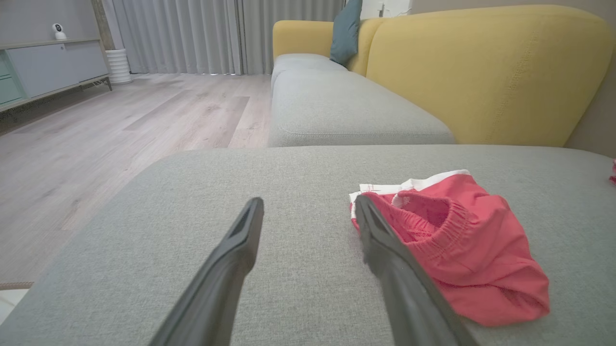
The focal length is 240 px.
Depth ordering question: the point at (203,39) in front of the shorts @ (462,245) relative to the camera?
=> no
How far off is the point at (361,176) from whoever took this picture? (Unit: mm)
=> 361 mm
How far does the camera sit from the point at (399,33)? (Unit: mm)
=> 1119 mm
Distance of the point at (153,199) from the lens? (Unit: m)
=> 0.322 m
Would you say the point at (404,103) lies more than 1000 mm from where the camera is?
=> no
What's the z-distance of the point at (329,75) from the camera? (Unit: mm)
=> 1254 mm
